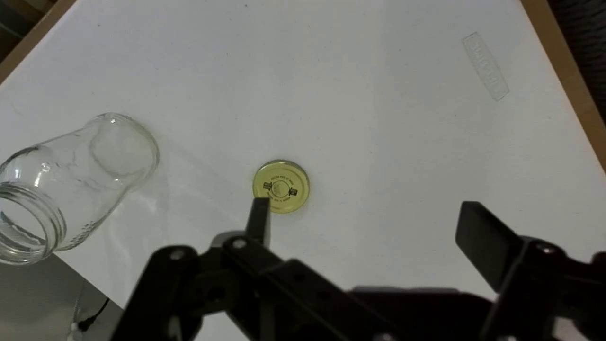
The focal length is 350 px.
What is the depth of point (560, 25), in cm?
40.8
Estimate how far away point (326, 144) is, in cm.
38.7
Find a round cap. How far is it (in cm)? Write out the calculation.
Location: (280, 183)
Edges: (261, 166), (303, 204)
Span in pixels = √((303 − 261)² + (204 − 166)²) = 57 px
Actual span ≈ 6.6 cm
Distance = focal length × actual span ÷ span in pixels = 350 × 6.6 ÷ 57 = 40.5 cm
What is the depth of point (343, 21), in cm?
33.6
